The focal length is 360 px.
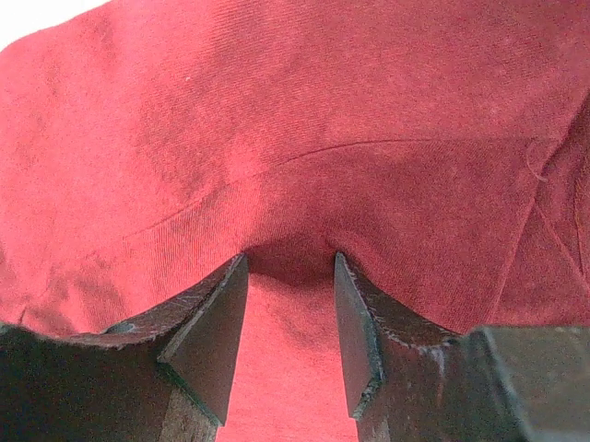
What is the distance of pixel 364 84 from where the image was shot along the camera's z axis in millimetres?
137

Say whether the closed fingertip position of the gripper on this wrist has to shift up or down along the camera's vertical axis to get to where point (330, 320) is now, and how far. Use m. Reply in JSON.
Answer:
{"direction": "down", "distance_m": 0.028}

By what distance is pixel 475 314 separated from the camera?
155 mm

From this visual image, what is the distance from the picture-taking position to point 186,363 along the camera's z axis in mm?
75

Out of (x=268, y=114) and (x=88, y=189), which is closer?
(x=268, y=114)

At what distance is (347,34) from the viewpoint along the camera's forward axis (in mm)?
132

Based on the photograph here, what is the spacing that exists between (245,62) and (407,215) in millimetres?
90

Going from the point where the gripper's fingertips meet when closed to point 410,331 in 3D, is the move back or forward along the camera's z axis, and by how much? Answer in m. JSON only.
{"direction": "back", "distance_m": 0.076}

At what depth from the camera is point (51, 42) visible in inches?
6.06

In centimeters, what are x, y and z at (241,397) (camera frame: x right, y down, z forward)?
(-3.1, 9.2, 18.6)

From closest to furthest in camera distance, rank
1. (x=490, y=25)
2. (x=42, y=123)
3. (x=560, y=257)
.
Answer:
(x=490, y=25), (x=560, y=257), (x=42, y=123)

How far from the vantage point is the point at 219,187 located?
159mm

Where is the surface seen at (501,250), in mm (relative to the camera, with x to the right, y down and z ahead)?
(82, 13, 148)

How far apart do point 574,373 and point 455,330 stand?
0.14 m

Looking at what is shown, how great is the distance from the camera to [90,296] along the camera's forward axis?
0.626 ft

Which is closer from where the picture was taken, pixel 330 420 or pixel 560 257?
pixel 560 257

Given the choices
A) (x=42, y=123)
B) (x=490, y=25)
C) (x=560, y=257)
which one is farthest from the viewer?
(x=42, y=123)

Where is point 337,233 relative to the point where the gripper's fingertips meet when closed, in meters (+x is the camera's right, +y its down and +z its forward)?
(0.020, -0.012, 0.004)

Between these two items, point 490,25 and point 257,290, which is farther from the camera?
point 257,290

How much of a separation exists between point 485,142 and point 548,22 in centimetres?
4.3

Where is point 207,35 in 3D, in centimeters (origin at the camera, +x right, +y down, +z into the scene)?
(-3.7, -7.2, 14.1)

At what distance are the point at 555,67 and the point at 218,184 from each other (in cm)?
13.7

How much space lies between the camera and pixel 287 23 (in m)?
0.13

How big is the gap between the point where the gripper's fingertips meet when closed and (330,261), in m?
0.02

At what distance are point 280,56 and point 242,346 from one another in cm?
13.3

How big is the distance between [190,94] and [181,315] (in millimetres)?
102

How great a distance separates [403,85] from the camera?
0.14m
